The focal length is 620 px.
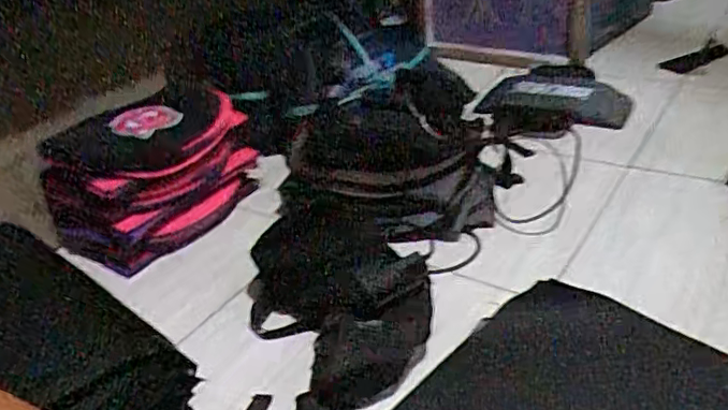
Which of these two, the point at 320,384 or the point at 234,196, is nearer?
the point at 320,384

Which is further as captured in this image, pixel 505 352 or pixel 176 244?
pixel 176 244

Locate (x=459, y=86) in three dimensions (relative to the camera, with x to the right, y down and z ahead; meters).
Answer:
(0.239, -0.298, 1.554)

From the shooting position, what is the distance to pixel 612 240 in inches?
38.82

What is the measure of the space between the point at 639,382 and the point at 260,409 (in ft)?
1.42

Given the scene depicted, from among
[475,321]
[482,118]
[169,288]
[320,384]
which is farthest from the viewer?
[482,118]

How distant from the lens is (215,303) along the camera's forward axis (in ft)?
3.06

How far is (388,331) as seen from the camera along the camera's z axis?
0.79m

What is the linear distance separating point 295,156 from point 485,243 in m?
0.49

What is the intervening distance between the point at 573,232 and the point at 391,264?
0.34 meters

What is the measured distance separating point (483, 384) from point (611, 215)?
15.94 inches

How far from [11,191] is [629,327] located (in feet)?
3.25

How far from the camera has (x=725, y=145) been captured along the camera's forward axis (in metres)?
1.38

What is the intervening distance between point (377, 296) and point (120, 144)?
1.799ft

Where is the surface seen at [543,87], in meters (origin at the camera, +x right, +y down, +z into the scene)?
(0.399, -0.261, 1.374)

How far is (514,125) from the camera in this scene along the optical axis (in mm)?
1413

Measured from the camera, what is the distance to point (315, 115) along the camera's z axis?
4.145 ft

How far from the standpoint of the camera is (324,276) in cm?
88.1

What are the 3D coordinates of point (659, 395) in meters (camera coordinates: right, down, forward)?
(0.304, 0.196, 0.637)

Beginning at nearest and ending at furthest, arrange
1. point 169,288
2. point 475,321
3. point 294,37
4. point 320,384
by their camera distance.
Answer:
point 320,384 → point 475,321 → point 169,288 → point 294,37

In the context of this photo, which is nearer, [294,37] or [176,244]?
[176,244]

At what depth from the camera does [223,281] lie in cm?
94.8

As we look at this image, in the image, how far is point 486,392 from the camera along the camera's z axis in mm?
719
